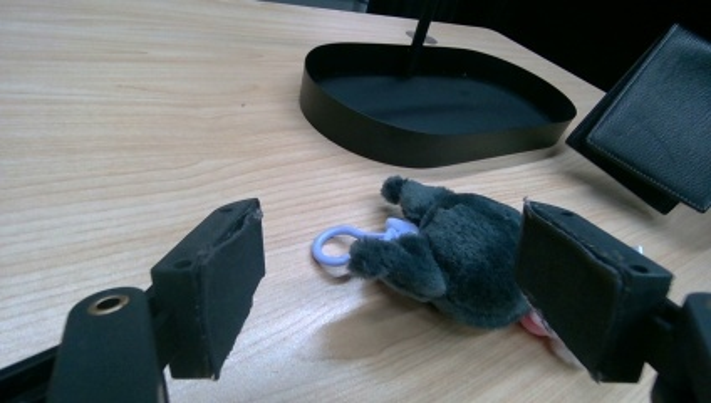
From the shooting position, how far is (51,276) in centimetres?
14.4

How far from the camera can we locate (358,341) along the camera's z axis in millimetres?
155

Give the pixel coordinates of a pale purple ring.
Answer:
[331,245]

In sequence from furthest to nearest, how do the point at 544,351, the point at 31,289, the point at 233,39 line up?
the point at 233,39 > the point at 544,351 > the point at 31,289

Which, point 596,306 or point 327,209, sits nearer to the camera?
point 596,306

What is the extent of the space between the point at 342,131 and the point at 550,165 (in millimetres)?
197

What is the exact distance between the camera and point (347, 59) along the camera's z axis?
1.131ft

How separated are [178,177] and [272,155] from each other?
0.194 feet

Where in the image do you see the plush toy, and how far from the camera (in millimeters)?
(453, 256), 152 millimeters

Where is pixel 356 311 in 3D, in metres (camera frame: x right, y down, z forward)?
(0.000, 0.050, 0.166)

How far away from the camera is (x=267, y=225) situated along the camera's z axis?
0.192 meters

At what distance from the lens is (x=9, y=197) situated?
0.166 m

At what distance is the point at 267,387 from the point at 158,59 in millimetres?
276

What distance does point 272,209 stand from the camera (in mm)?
201

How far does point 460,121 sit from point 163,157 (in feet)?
0.826

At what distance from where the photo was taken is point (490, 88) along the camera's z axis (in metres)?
0.435

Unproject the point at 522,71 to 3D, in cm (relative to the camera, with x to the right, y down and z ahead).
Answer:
(19.5, -15.3, 42.5)

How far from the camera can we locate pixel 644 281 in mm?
64

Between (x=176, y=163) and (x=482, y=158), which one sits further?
(x=482, y=158)
